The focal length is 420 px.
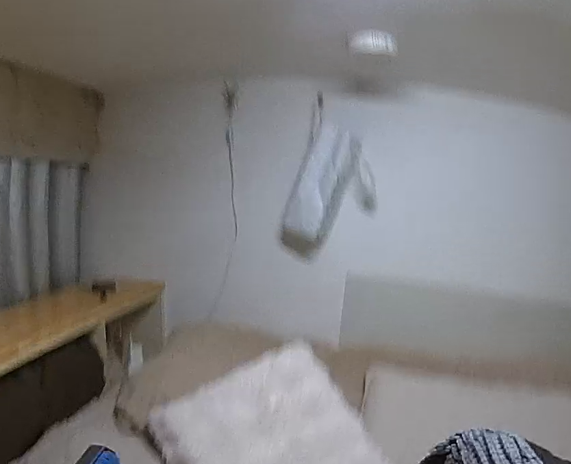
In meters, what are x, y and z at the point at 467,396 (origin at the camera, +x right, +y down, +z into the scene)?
(0.426, 0.363, 0.853)

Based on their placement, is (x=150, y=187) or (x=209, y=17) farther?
(x=150, y=187)

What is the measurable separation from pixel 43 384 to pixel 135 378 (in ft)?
0.831

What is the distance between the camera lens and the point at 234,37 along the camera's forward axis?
902 mm

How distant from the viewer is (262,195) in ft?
4.122

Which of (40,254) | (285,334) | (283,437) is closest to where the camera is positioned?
(283,437)

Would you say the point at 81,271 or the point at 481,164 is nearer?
the point at 481,164

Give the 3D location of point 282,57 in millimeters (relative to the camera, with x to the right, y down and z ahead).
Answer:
(-9, -456, 1022)

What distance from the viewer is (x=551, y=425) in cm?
74.2

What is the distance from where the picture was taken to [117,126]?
131.8 centimetres

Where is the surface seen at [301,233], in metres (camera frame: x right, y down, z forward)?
(0.043, 0.002, 1.148)

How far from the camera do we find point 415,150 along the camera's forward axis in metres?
1.184

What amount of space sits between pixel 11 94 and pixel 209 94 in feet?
1.961

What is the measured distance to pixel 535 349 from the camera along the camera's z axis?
1126mm

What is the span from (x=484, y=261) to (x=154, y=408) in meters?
0.988

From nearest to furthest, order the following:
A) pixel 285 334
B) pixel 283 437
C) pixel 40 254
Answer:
pixel 283 437 → pixel 40 254 → pixel 285 334

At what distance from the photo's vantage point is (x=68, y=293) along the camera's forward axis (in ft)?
3.837

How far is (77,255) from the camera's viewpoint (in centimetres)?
127.1

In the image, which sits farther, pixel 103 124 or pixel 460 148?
pixel 103 124

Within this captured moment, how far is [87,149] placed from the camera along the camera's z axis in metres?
1.270

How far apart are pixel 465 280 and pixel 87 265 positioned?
4.055 feet

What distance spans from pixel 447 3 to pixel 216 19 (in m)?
0.450

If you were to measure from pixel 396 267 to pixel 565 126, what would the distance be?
0.737 metres
